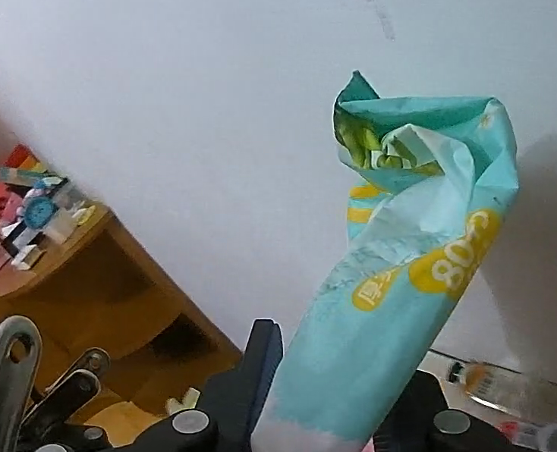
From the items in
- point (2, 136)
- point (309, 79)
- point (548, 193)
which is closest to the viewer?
point (548, 193)

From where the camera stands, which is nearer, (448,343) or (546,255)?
(546,255)

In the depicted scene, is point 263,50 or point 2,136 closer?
point 263,50

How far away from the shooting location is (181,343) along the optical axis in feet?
5.695

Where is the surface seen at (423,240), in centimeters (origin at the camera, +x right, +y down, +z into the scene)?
(2.8, 0.3, 8.8)

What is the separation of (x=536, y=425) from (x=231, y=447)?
0.296 meters

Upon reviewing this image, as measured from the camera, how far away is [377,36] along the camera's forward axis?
198 mm

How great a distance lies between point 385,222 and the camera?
9.3cm

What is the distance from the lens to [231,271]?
72.9cm

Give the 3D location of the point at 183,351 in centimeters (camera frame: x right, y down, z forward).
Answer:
(-36.7, 47.5, 171.2)

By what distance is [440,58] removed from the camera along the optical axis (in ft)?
0.598

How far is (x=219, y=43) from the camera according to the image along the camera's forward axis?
0.289 meters

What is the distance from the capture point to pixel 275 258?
20.91 inches

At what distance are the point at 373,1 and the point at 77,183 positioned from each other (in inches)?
51.08

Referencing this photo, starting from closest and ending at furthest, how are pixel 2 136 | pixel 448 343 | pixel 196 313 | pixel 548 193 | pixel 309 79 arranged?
pixel 548 193, pixel 309 79, pixel 448 343, pixel 196 313, pixel 2 136

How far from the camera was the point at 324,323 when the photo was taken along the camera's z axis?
8.6 centimetres

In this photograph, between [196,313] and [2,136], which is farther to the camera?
[2,136]

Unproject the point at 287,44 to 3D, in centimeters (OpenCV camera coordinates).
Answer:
(0.4, -10.0, 24.5)

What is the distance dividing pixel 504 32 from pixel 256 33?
0.484ft

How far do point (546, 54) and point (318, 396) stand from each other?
0.147 metres

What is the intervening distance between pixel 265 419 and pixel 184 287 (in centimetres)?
119.9

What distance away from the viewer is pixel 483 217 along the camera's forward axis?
0.084 m

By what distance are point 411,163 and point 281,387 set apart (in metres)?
0.055
